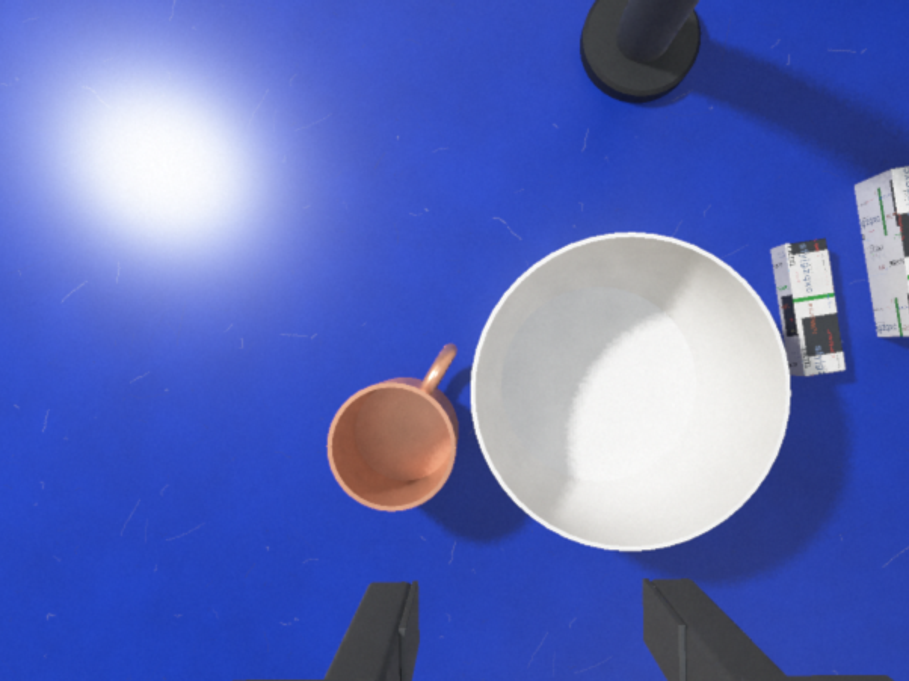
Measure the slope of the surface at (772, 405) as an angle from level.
About 89°

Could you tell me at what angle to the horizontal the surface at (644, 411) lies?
About 0°

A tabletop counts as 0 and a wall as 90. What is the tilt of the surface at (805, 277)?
About 0°

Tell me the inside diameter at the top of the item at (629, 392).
About 7.7 inches

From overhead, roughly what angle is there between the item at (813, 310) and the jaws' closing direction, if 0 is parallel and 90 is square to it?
About 82°

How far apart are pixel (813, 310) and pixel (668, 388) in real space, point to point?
About 4.7 inches

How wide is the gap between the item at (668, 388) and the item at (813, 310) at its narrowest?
About 2.3 inches

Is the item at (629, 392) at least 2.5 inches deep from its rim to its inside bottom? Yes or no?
Yes

